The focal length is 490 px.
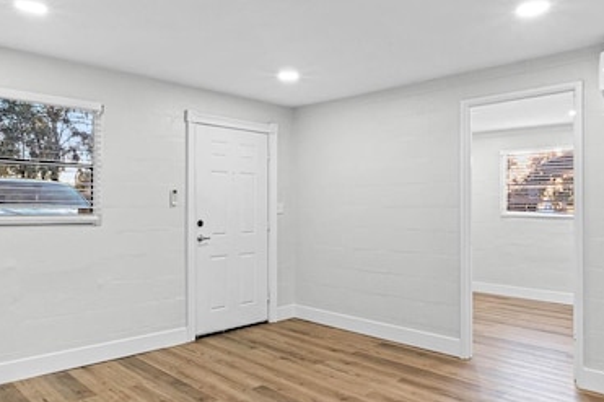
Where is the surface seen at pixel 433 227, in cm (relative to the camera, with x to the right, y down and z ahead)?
(116, 24, 439)

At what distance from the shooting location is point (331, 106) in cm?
526

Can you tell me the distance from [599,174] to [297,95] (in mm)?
2737

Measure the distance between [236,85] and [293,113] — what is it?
47.7 inches

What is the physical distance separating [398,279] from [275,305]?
4.80 feet

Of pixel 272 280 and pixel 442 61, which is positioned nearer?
pixel 442 61

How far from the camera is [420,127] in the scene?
14.8 ft

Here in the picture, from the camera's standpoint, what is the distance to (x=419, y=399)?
319 centimetres

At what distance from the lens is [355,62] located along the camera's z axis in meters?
3.88

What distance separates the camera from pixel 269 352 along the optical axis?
4202mm

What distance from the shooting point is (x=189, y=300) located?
175 inches

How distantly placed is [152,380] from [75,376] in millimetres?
588

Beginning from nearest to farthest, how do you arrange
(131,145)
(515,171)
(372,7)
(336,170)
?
1. (372,7)
2. (131,145)
3. (336,170)
4. (515,171)

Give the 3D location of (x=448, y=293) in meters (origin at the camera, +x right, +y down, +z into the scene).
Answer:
(1.26, 0.81, 4.26)

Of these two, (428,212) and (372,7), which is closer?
(372,7)

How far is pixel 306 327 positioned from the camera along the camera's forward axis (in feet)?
16.7

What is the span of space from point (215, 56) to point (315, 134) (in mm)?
1973

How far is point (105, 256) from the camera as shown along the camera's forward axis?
3.89 meters

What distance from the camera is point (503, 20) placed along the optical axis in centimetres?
304

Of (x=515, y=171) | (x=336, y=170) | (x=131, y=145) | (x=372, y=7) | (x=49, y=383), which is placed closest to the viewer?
(x=372, y=7)

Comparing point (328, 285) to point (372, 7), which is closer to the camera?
point (372, 7)

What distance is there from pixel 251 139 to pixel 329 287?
179 centimetres

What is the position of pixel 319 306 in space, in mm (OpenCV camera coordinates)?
(185, 1171, 5326)
